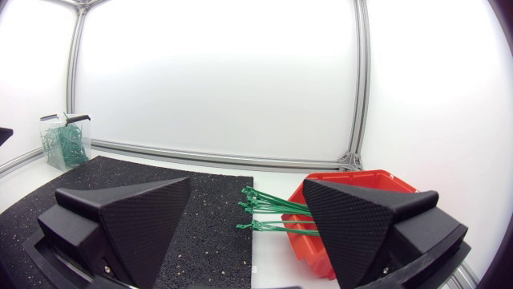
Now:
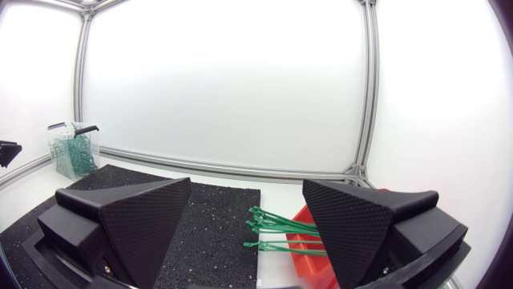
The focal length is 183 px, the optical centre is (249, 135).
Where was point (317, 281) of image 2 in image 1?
[318, 262]
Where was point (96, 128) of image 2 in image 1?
[88, 118]
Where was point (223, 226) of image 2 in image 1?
[215, 211]
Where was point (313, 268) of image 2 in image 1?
[312, 248]
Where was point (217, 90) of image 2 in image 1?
[210, 79]
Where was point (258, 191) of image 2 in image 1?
[251, 178]
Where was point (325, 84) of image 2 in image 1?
[316, 73]
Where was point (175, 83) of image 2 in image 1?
[168, 72]
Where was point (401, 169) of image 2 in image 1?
[396, 155]
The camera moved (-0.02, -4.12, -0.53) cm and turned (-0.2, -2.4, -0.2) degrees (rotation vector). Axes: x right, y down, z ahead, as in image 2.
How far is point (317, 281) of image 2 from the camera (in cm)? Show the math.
In image 1: (318, 262)
Lens distortion: too large to triangulate
Depth ≈ 17.6 cm
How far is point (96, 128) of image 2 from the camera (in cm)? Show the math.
In image 1: (88, 118)
Lens distortion: too large to triangulate
Depth ≈ 47.6 cm
